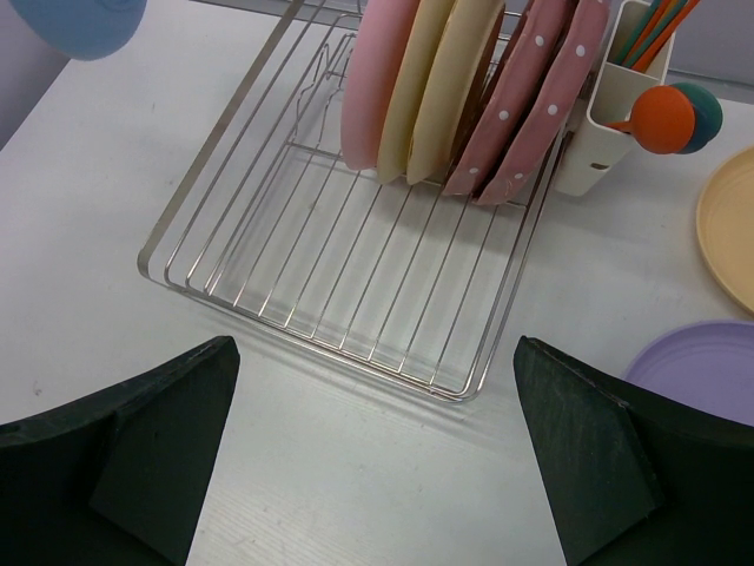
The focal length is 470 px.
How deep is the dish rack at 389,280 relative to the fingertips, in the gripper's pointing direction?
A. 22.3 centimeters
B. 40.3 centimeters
A
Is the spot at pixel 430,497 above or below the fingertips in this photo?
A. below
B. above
A
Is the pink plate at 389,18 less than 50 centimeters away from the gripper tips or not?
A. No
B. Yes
B
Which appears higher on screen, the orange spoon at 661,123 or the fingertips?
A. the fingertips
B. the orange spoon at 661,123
B
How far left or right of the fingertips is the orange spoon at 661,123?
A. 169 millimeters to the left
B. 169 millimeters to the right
B
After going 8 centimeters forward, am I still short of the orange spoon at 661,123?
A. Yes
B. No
A
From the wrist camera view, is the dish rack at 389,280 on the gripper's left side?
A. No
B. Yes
A
